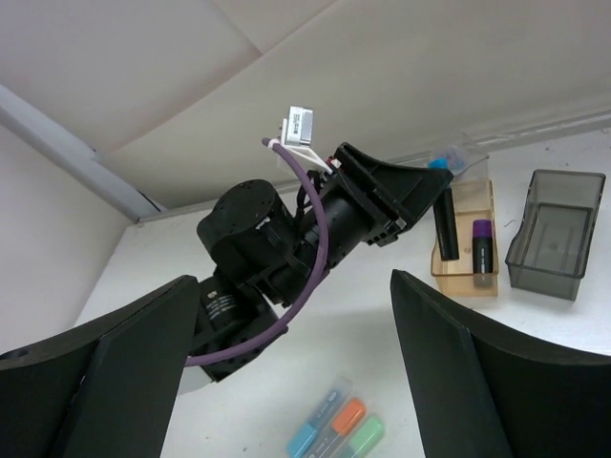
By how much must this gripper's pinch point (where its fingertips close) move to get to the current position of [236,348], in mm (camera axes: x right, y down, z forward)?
(-50, 72, 145)

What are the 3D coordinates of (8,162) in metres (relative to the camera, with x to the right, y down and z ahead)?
(-0.652, -0.151, 0.813)

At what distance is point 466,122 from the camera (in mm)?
667

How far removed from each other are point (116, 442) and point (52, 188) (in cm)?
98.9

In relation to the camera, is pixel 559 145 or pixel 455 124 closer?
pixel 559 145

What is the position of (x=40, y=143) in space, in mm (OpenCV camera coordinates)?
(-626, -207, 875)

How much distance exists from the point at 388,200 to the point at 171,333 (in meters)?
0.254

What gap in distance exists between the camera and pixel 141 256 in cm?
90.5

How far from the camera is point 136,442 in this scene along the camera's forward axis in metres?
0.095

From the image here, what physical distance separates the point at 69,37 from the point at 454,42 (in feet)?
2.138

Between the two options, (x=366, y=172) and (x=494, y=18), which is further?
(x=494, y=18)

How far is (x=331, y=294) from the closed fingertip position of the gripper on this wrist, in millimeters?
472

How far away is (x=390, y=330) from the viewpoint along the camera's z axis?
53.3cm

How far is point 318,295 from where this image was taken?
2.039 ft

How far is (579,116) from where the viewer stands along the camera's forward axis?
24.46 inches

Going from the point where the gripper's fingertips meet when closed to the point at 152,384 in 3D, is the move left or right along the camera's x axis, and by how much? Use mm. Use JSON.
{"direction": "left", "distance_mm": 38}

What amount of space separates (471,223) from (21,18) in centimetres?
83.2

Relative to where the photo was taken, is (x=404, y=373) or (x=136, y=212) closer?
(x=404, y=373)

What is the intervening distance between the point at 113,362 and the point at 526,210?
1.774ft

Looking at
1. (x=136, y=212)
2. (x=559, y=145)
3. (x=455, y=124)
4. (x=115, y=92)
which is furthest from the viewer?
(x=136, y=212)

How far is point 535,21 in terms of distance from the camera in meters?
0.509

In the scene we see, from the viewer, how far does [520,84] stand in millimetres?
593

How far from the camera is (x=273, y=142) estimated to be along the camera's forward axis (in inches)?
13.17

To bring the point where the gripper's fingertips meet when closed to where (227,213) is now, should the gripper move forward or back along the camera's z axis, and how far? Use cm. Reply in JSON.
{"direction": "forward", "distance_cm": 13.9}

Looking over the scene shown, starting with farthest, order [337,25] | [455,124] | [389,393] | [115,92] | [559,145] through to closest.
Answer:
[115,92]
[455,124]
[559,145]
[337,25]
[389,393]

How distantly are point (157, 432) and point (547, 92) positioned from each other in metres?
0.711

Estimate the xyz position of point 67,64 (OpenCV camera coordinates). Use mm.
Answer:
(-462, -322, 717)
